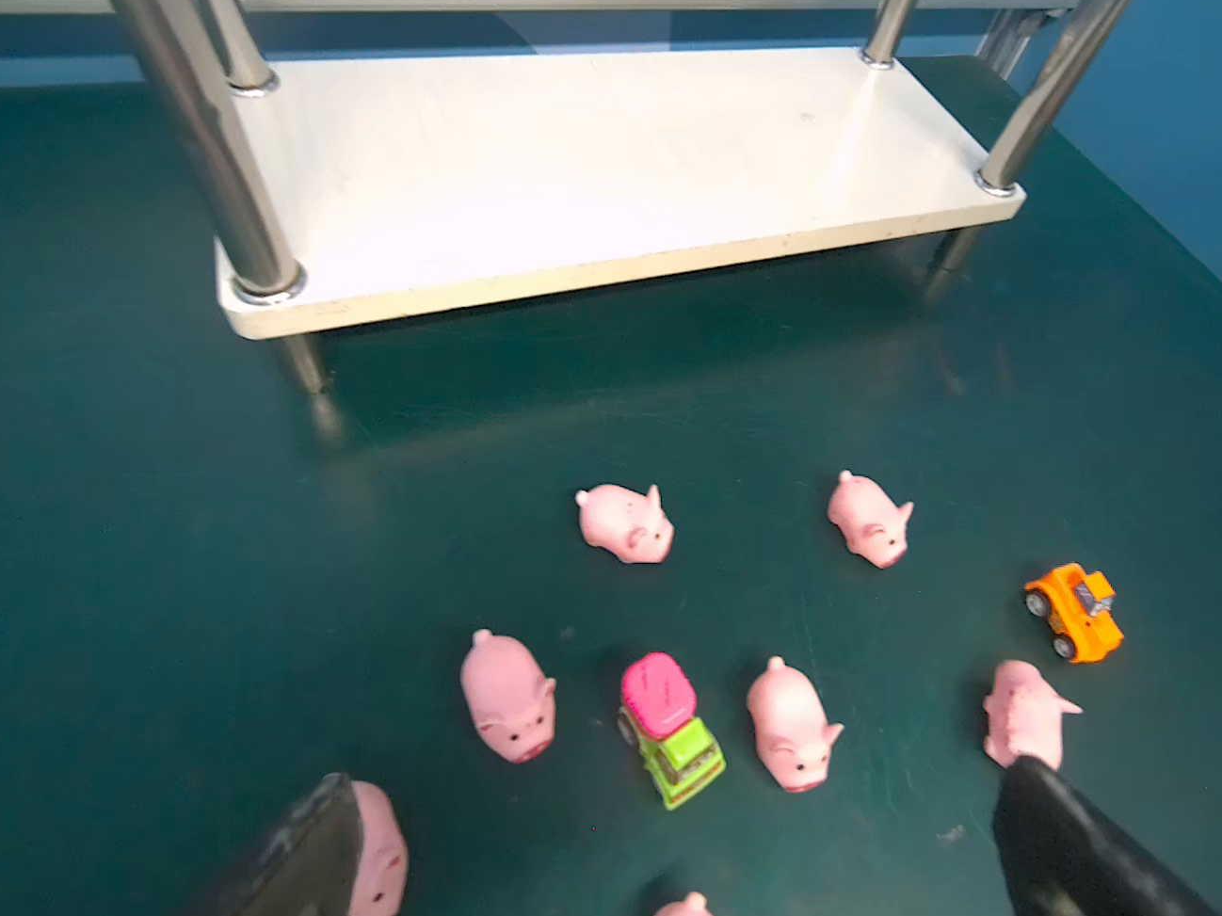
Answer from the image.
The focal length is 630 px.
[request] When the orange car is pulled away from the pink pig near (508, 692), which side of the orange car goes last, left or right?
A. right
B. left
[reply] B
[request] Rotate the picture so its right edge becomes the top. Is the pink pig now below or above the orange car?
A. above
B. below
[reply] B
